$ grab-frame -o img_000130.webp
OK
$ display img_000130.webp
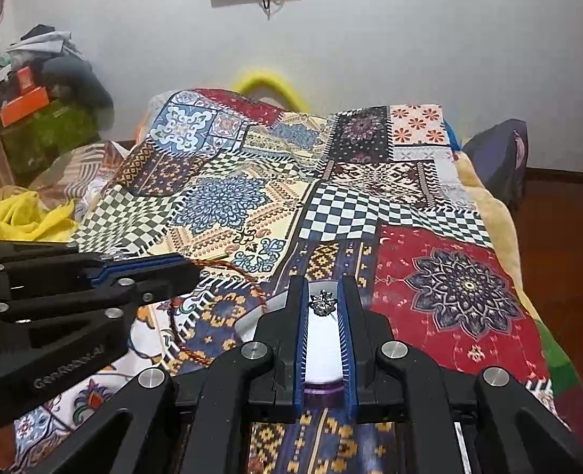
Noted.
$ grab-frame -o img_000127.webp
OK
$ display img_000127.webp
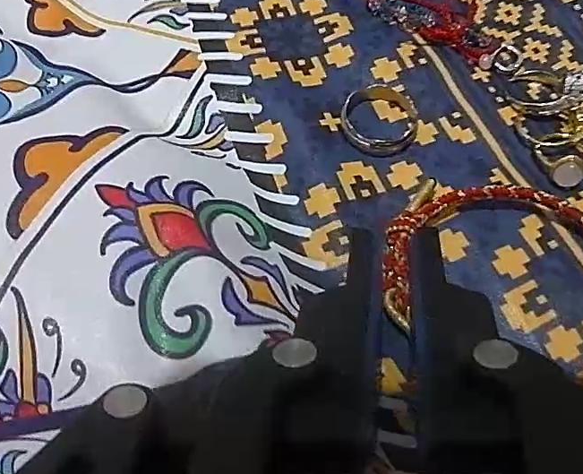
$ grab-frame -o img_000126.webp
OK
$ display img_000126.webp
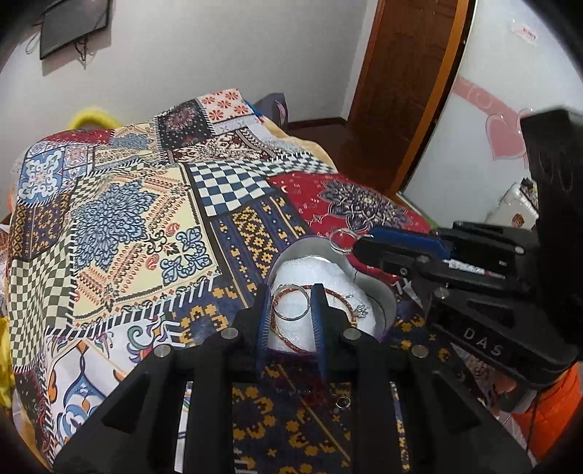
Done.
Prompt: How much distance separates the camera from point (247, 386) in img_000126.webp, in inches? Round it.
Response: about 5 inches

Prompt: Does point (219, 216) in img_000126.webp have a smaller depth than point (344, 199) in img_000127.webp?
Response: no

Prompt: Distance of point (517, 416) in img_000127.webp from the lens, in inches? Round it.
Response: about 3 inches

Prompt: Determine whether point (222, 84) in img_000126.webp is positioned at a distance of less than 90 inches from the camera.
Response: yes

